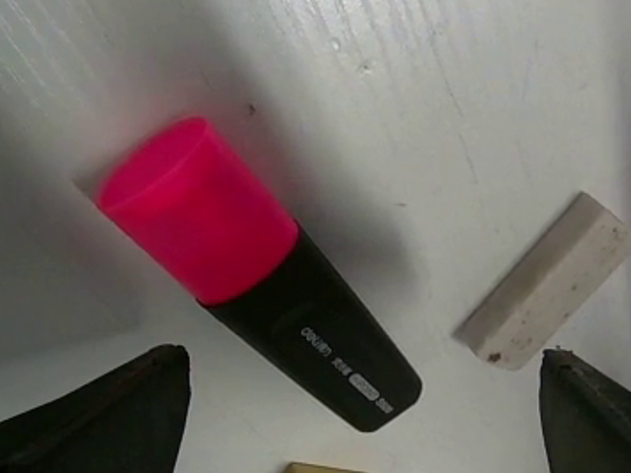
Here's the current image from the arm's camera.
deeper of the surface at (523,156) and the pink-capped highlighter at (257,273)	The surface at (523,156)
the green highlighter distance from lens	No green highlighter in this image
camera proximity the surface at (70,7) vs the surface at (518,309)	The surface at (70,7)
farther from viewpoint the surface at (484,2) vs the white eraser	The white eraser
